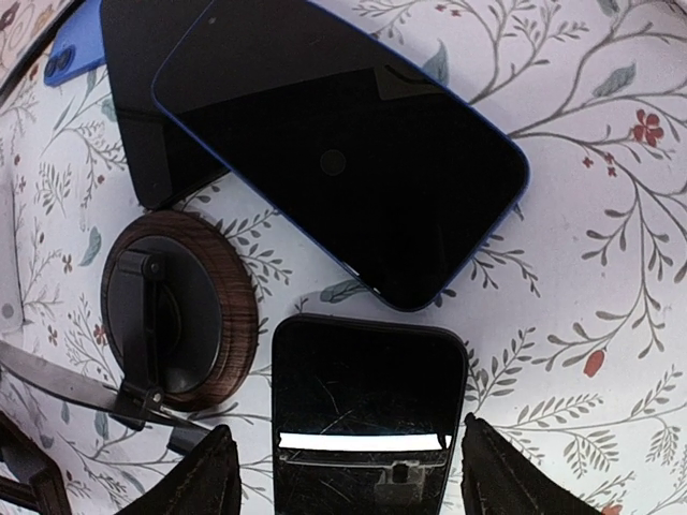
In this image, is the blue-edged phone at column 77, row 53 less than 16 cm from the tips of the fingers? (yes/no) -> No
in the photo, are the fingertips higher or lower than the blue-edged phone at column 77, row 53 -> Lower
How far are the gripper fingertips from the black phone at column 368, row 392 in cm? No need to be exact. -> Approx. 4 cm
